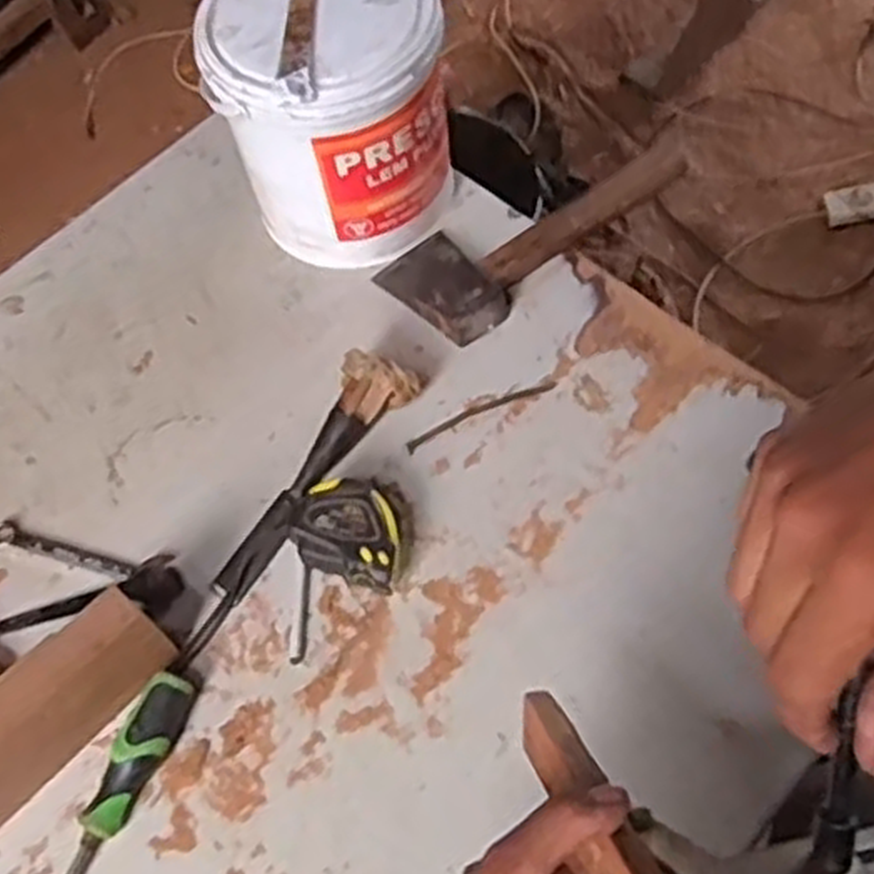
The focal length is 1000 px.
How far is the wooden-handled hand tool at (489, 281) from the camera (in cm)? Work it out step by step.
Opposite edges: (415, 314), (677, 135)
Real span parallel to the image plane ~ 27.5 cm
Span in pixels = sqrt((677 - 415)**2 + (314 - 135)**2) = 317 px
Distance from the camera = focal length * real span / span in pixels = 1000 * 27.5 / 317 = 86.8 cm
